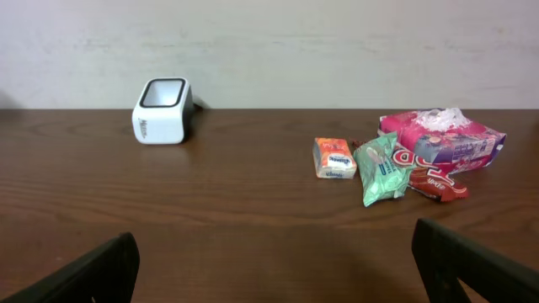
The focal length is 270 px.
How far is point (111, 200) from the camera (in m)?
0.362
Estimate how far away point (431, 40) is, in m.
0.501
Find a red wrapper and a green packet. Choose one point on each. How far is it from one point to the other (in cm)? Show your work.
Red wrapper: at (431, 181), depth: about 34.4 cm
Green packet: at (384, 177), depth: about 33.5 cm
Offset across the image: about 6.5 cm
Depth offset = 34.4 - 33.5 = 0.9 cm
Distance = sqrt(offset across the image^2 + depth offset^2) = sqrt(6.5^2 + 0.9^2) = 6.6 cm
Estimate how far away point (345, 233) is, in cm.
30.8
